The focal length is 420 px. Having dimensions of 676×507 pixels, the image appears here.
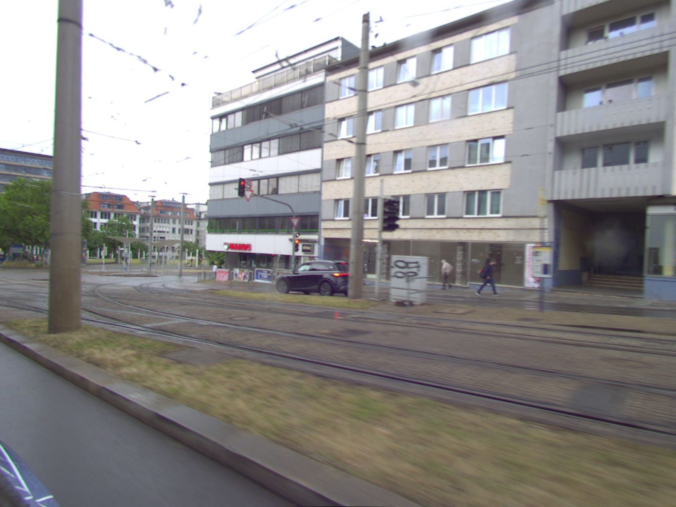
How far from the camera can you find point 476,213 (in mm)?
22716

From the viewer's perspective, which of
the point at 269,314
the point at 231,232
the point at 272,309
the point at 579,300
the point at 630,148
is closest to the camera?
the point at 269,314

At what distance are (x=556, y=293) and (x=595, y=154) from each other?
8.29m

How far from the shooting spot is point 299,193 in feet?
105

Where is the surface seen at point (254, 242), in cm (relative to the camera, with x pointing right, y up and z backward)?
(-702, 89, -3562)

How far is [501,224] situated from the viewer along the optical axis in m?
21.6

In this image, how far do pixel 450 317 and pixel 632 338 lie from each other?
398 centimetres

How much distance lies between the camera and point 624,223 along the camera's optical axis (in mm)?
24473

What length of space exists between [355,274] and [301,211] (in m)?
17.6

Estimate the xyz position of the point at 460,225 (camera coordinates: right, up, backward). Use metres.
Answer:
(6.78, 1.52, -23.22)

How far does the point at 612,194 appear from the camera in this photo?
17.9 meters

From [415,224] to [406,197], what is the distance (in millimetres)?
2006

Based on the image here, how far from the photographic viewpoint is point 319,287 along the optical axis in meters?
18.6

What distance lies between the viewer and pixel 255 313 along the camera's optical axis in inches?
474

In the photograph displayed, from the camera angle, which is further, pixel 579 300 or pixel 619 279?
pixel 619 279

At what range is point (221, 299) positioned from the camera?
677 inches

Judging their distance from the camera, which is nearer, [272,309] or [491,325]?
[491,325]

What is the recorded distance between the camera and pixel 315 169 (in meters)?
31.0

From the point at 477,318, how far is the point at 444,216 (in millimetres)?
13963

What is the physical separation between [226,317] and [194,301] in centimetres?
595

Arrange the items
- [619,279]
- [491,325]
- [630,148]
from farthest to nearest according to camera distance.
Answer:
1. [619,279]
2. [630,148]
3. [491,325]

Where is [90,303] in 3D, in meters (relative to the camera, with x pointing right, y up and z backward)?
(-8.98, -1.76, -15.46)

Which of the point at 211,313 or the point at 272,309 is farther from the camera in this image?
the point at 272,309
